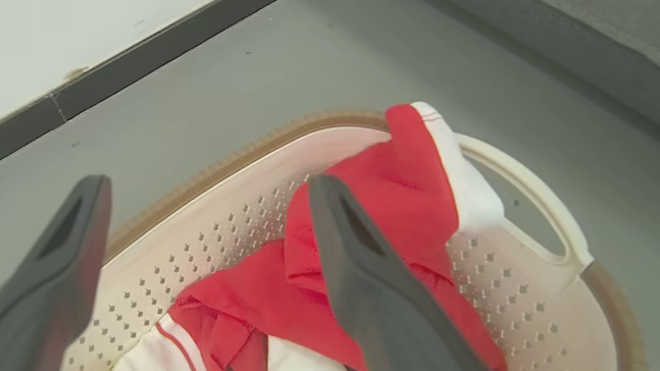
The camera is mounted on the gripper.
Q1. Could you estimate how far the basket near x=548, y=336 is from the camera? In inches, please. Digits only.
A1. 12.9

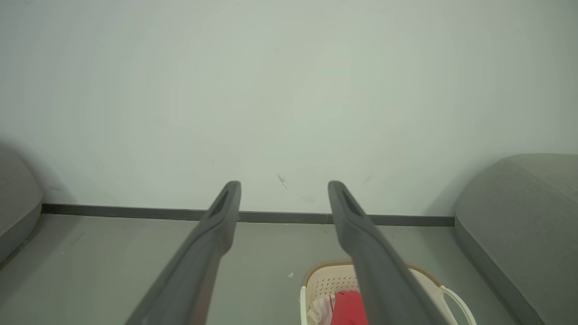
Q2. Could you estimate how far the basket near x=325, y=281 is from the camera? In inches, please. Digits only.
A2. 18.3

